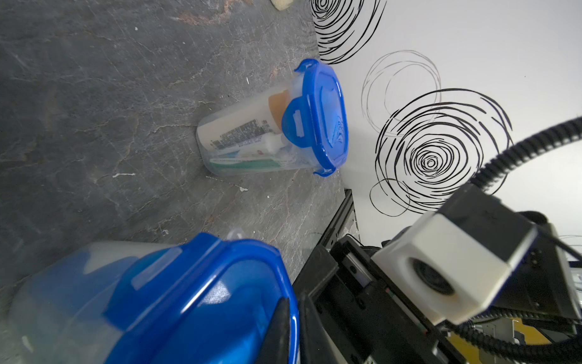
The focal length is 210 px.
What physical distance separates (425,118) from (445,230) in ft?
1.874

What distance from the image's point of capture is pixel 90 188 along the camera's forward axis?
0.156 meters

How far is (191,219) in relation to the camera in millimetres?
221

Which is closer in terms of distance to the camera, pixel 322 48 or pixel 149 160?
pixel 149 160

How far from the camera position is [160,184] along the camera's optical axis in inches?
7.79

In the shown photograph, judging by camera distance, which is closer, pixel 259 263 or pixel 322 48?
pixel 259 263

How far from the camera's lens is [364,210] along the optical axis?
716 mm

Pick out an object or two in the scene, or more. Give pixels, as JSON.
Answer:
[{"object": "clear jar", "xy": [51, 302]}]

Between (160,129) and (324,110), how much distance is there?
0.154 m

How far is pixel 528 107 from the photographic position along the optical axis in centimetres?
45.8

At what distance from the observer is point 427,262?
84mm

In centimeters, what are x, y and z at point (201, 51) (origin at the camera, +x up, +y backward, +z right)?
(14.2, -24.7, -10.4)

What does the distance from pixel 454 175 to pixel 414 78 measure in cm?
26.2

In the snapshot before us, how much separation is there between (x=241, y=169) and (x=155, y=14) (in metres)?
0.161

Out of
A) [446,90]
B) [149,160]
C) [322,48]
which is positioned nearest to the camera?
[149,160]

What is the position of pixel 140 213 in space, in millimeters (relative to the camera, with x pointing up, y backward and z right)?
(-25, -182, -128)

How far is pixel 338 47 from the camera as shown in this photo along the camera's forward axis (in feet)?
1.939

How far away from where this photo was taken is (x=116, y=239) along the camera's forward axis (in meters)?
0.166
